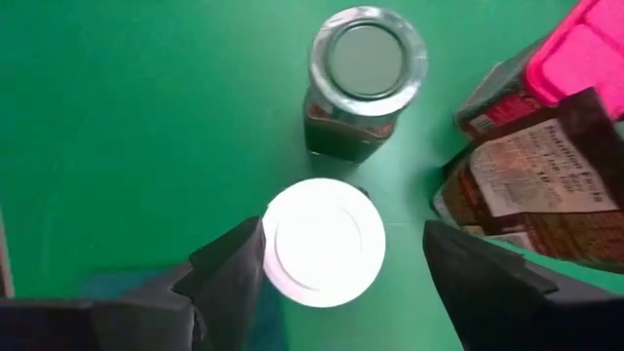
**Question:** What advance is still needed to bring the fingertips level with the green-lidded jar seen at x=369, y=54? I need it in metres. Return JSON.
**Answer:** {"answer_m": 0.028}

